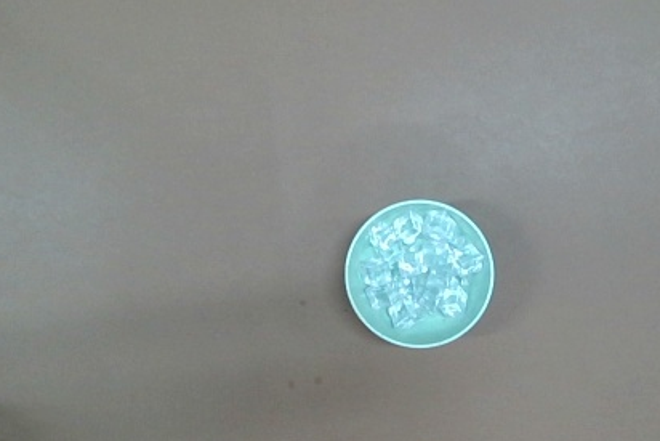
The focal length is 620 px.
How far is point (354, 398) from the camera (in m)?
0.618
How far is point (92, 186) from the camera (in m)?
0.601
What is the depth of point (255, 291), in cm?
60.9
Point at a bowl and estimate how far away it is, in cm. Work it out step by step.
Position in the image: (359, 273)
Edges: (345, 274), (494, 274)
Span in the image = 494 - 345 = 149 px
Actual span ≈ 13.6 cm
Depth = focal length × actual span / span in the image = 620 × 13.6 / 149 = 56.6 cm
